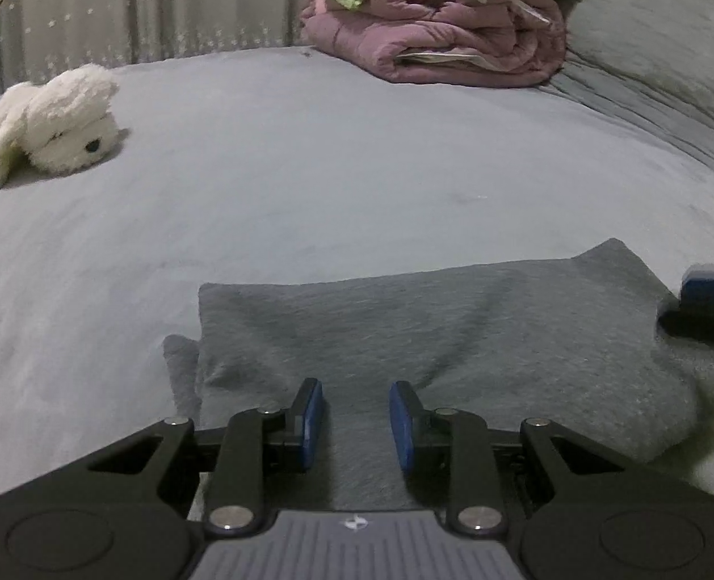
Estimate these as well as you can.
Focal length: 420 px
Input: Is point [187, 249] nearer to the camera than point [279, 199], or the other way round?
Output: Comparing how far point [279, 199] and point [187, 249] are from the camera, the nearer is point [187, 249].
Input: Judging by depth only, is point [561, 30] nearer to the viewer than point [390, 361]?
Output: No.
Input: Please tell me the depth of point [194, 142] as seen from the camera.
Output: Seen from the camera, point [194, 142] lies at a depth of 44.7 cm.
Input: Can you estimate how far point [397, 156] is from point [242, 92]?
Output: The distance separating point [242, 92] and point [397, 156] is roughly 39.3 cm.
